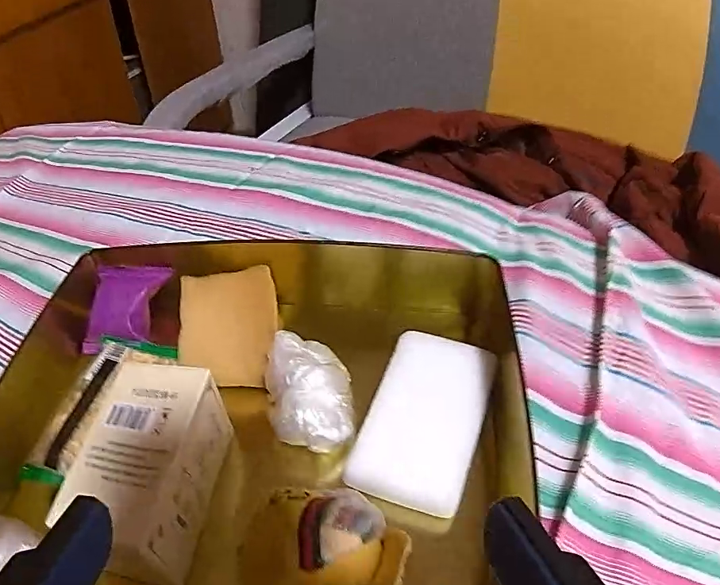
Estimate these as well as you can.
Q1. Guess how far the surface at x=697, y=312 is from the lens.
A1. The camera's distance to the surface at x=697, y=312 comes out to 29.4 cm.

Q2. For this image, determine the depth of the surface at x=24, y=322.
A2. The picture puts the surface at x=24, y=322 at a depth of 28.8 cm.

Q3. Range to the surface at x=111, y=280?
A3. From the viewpoint of this photo, the surface at x=111, y=280 is 27.0 cm away.

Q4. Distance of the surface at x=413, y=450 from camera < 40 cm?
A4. Yep.

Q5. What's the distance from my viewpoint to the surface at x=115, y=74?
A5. Relative to the camera, the surface at x=115, y=74 sits at a depth of 89.1 cm.

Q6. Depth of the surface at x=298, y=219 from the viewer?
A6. In this image, the depth of the surface at x=298, y=219 is roughly 36.2 cm.

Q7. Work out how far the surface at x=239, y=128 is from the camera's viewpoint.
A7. Seen from the camera, the surface at x=239, y=128 lies at a depth of 123.1 cm.

